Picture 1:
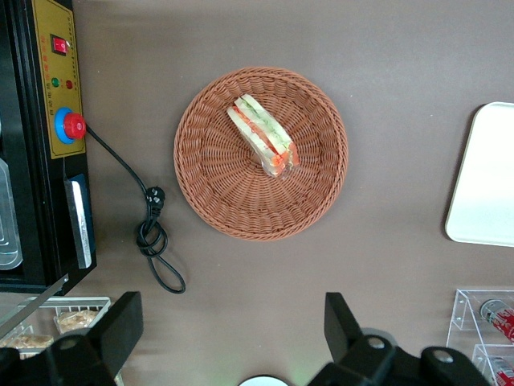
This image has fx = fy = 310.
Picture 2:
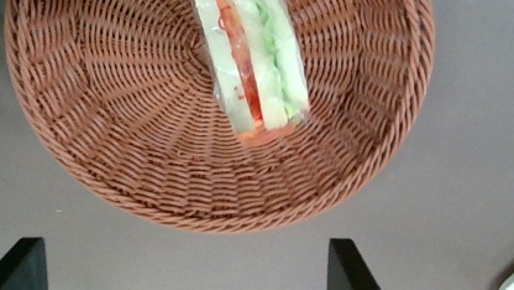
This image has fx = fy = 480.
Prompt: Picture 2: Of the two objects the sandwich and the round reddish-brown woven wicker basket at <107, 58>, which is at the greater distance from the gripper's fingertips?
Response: the round reddish-brown woven wicker basket

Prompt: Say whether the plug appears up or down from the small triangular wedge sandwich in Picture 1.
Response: down

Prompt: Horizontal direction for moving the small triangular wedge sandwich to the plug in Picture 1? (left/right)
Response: left

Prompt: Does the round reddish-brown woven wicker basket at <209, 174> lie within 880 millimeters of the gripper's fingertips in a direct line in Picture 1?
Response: yep

